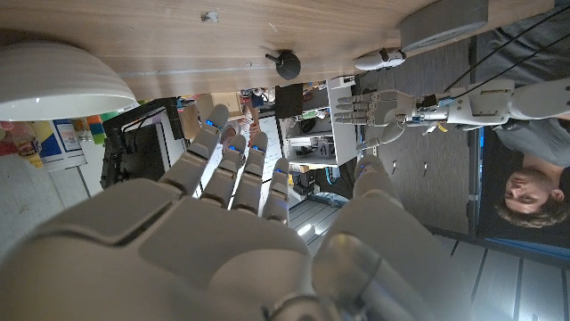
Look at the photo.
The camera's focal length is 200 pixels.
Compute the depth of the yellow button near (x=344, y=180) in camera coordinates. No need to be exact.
I can't answer that: there isn't a yellow button in the photo.

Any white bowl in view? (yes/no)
yes

